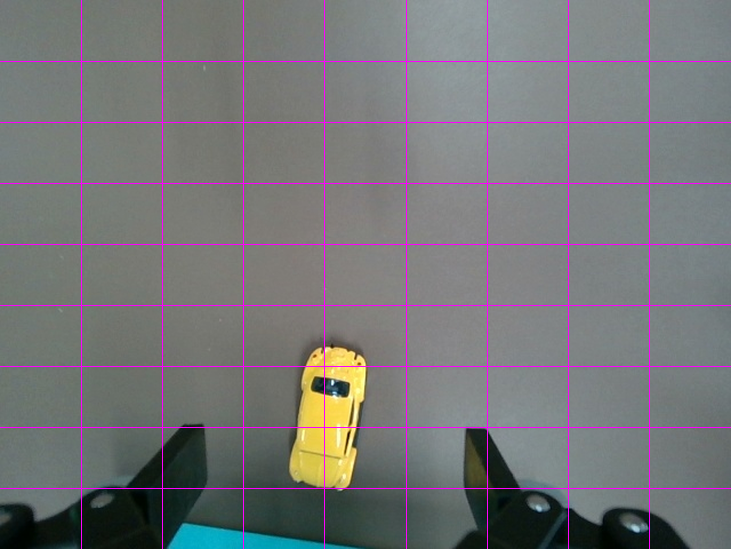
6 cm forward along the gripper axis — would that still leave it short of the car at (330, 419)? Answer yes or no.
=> Yes
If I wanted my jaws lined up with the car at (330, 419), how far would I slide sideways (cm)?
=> Left 1.4 cm
